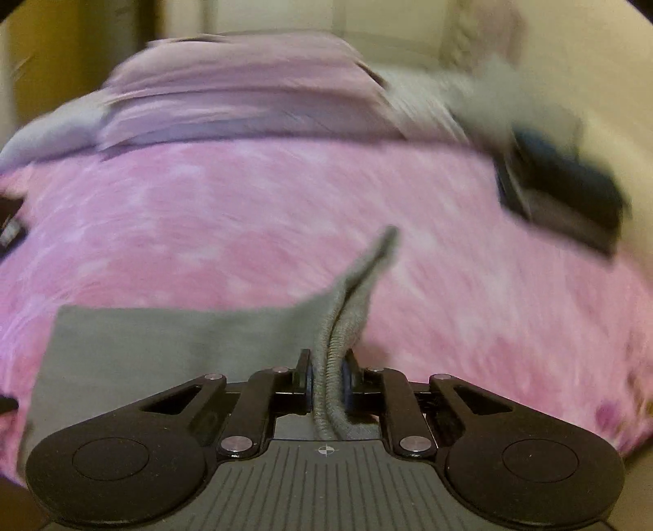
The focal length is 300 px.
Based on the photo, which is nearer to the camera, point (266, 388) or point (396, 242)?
point (266, 388)

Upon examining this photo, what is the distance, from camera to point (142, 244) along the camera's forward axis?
41.7 centimetres

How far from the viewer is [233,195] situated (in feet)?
1.718

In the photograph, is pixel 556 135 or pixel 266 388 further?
pixel 556 135

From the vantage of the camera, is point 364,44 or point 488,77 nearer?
point 488,77

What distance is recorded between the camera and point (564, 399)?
0.300 m

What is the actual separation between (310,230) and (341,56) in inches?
18.45

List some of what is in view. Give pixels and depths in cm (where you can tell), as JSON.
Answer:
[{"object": "pink floral bedspread", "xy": [203, 228], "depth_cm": 45.4}, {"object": "grey garment", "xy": [171, 347]}]

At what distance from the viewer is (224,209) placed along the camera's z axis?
1.613ft

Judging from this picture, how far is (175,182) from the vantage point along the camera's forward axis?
1.793 feet

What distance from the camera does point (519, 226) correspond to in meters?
0.569

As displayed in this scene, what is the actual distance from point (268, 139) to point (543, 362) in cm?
73.3

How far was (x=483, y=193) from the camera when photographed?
0.646 m

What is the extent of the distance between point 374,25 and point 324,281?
2.100 metres

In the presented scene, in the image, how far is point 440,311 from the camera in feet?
1.266

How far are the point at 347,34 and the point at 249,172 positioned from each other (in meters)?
1.773

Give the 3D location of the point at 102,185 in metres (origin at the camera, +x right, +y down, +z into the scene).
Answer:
(-0.537, -0.235, 0.536)

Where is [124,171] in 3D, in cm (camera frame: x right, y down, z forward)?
(-50.8, -28.1, 58.2)
